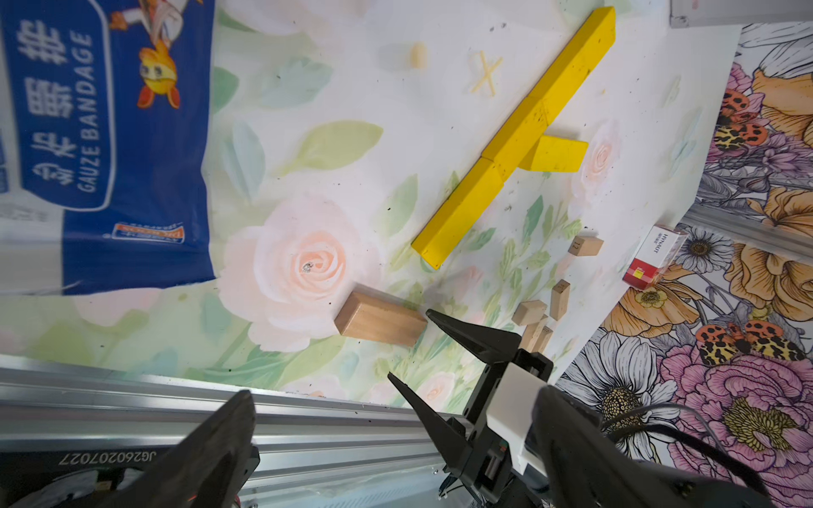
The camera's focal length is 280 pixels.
how far from the blue sachet at pixel (109,145) are the gripper tips right now
Give it in meters. Return JSON.
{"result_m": 0.121}
